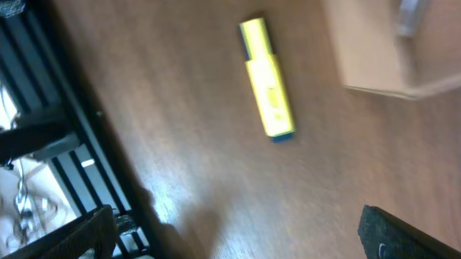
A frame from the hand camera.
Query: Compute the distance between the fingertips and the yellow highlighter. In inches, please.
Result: 6.6 inches
